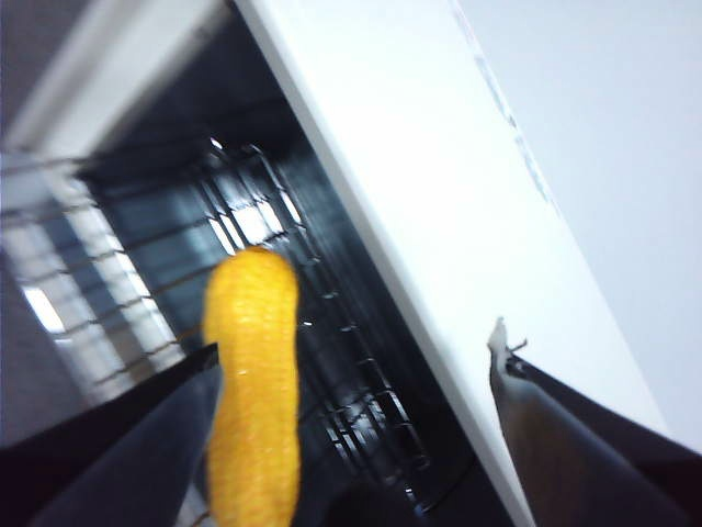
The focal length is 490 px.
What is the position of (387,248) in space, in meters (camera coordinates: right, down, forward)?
(0.009, -0.004, 0.157)

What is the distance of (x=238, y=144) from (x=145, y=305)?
0.411 feet

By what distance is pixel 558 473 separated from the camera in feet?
0.32

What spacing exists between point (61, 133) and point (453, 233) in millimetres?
176

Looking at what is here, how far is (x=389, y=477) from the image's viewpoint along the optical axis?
0.36 meters

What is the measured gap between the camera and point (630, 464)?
0.08 m

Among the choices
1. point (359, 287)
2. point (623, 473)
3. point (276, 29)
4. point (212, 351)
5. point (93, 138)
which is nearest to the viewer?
point (623, 473)

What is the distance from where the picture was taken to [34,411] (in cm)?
23.6

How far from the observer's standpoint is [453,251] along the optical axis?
185mm

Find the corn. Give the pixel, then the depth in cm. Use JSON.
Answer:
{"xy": [256, 385], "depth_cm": 20.5}

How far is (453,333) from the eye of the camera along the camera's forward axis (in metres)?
0.16

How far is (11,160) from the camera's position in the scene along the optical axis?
0.24m

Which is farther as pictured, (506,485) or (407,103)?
(407,103)

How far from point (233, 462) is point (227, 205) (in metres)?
0.19

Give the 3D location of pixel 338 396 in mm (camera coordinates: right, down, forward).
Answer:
(-16, 99, 364)

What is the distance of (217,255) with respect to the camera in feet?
1.07

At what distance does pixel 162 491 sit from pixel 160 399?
0.02 metres

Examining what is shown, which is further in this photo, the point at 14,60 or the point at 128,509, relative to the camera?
the point at 14,60
